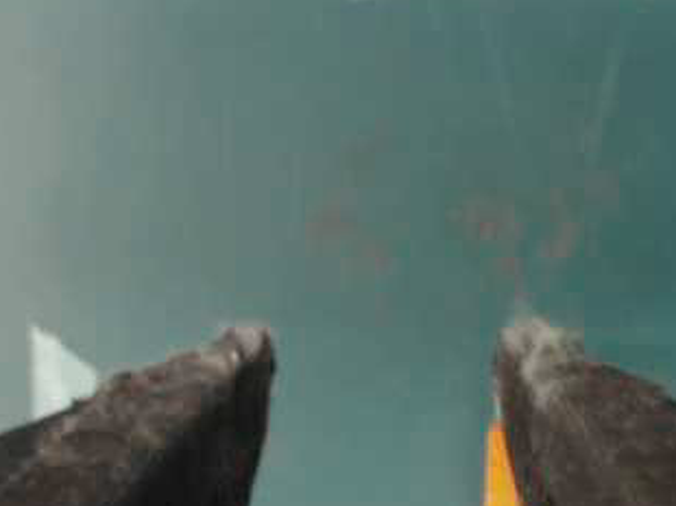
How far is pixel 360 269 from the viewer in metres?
0.258

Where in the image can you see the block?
(502, 504)

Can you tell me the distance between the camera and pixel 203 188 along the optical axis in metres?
0.265

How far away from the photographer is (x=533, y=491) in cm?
14.3

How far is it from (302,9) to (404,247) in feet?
0.165

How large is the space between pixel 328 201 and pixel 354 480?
5.1 centimetres

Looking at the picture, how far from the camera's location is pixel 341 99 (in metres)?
0.266

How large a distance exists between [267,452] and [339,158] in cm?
5.6

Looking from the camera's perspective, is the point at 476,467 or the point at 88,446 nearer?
the point at 88,446

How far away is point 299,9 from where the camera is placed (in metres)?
0.271

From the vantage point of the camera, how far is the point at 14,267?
0.266 meters

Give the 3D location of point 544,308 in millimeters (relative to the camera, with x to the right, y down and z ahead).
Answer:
(37, 10, 253)

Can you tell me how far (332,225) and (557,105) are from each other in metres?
0.047

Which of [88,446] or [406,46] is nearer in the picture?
[88,446]

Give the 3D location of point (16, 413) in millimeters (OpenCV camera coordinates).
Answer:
(-58, 29, 260)

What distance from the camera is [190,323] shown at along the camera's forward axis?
259 millimetres

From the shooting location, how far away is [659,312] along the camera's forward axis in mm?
251

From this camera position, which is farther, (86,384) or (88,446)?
(86,384)
